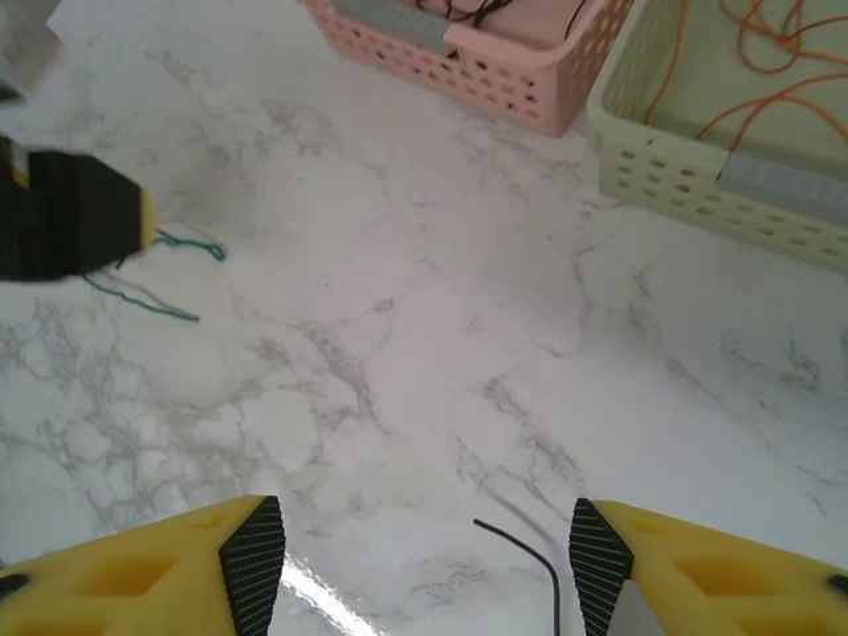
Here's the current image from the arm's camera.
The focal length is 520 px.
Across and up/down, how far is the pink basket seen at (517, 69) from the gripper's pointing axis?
Right: 46 mm, up: 73 mm.
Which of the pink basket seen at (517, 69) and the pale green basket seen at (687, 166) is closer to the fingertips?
The pale green basket.
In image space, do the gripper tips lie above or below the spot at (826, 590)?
Above.
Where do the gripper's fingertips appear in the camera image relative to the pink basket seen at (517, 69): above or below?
Below.
